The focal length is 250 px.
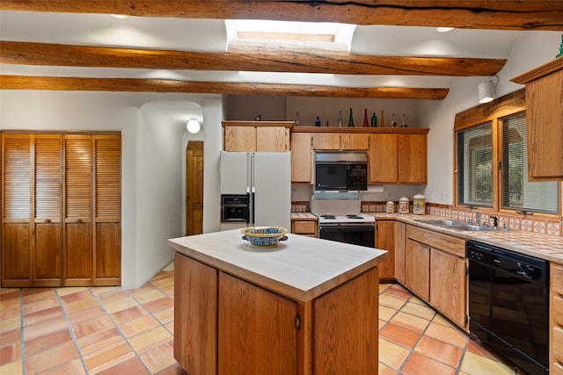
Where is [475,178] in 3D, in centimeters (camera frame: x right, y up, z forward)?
(231, 10, 296)

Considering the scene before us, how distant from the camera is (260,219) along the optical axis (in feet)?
10.0

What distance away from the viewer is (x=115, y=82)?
2.89m

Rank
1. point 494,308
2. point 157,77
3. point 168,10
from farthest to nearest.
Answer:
1. point 157,77
2. point 494,308
3. point 168,10

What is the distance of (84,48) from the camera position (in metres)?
2.24

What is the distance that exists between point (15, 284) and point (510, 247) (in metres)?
5.25

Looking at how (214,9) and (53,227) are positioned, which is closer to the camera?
(214,9)

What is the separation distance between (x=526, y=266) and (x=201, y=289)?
2.14m

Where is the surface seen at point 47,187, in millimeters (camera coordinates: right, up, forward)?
(-2929, 0, 3107)

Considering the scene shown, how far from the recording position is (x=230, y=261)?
4.31ft

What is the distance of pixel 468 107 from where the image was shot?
9.78ft

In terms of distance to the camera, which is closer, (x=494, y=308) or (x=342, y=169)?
(x=494, y=308)

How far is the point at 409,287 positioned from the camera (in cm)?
305

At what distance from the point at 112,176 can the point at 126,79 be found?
3.94 ft

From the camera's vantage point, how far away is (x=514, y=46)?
7.86 ft

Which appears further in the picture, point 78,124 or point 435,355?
point 78,124

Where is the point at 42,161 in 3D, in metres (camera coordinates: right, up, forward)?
(-2.98, 0.33, 3.11)

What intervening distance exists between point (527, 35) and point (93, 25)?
12.5 feet

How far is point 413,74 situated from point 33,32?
3500mm

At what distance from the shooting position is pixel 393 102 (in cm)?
410

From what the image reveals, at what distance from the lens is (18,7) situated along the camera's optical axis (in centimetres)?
155

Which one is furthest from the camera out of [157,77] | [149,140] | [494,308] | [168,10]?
[149,140]

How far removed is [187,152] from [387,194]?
3.86 meters
